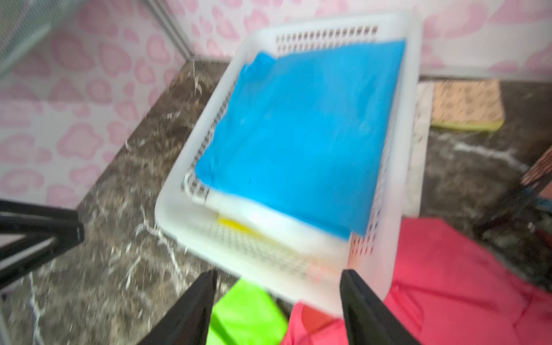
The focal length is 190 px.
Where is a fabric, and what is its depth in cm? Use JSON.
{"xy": [292, 153], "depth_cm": 22.0}
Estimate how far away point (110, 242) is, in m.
0.390
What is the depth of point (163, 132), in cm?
48.8
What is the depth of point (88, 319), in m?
0.332
